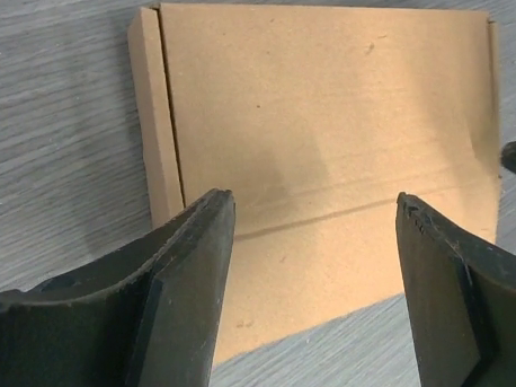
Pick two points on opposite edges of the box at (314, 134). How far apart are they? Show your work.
True span ≈ 13.7 cm
Endpoints: (312, 7), (317, 324)
Apparent span = √((317 - 312)² + (324 - 7)²) = 317 px
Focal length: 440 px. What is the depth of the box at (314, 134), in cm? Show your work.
Distance from the camera = focal length · true span / apparent span = 440 · 13.7 / 317 = 19.0 cm
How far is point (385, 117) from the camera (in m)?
0.206
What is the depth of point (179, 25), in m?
0.157
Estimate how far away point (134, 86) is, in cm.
19.7
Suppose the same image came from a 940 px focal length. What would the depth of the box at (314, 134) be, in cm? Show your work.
Distance from the camera = focal length · true span / apparent span = 940 · 13.7 / 317 = 40.6 cm
